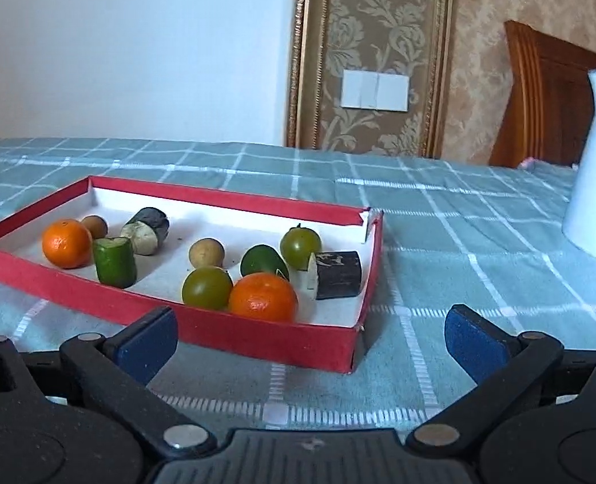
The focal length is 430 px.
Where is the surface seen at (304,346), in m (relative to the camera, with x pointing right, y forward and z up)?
(0.004, 0.242, -0.061)

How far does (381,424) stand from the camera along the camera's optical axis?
21.3cm

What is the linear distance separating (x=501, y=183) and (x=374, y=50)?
18.54 inches

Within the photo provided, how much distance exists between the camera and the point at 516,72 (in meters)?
1.014

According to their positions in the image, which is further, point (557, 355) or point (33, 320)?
point (33, 320)

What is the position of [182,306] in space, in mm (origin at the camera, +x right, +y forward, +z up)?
(-68, 244, -39)

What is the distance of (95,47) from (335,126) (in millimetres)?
603

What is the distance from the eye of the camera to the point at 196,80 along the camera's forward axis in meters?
0.933

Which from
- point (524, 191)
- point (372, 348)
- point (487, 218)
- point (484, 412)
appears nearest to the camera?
point (484, 412)

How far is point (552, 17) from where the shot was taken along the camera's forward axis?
1.057 metres

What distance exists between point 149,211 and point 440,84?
0.896m

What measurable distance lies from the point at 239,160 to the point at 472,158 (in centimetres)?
81.5

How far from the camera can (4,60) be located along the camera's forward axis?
30.74 inches

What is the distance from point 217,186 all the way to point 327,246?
8.44 inches

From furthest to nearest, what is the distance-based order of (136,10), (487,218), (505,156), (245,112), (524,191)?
(505,156)
(245,112)
(136,10)
(524,191)
(487,218)

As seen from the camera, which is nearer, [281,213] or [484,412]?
[484,412]

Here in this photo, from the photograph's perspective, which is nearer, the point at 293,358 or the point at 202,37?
the point at 293,358

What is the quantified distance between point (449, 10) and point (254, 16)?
0.494m

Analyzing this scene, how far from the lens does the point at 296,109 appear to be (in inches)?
36.54

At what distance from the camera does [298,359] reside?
0.815ft

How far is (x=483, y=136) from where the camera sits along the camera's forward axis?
1.157m

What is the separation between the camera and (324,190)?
0.552 metres

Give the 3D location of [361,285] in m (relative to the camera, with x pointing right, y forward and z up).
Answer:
(0.049, 0.329, -0.034)
